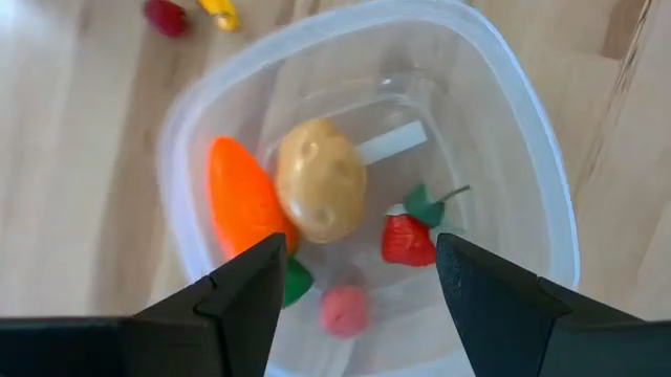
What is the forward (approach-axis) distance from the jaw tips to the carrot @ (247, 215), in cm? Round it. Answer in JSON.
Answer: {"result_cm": 5}
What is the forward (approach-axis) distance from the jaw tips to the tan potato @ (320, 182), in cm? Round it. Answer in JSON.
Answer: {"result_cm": 5}
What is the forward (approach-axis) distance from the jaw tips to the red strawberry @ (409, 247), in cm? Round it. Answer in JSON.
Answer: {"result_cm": 5}
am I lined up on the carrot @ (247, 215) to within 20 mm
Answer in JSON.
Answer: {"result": false}
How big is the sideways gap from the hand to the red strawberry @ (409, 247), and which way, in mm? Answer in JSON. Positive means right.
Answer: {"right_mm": 23}
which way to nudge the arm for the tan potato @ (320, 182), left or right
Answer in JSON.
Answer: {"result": "left"}
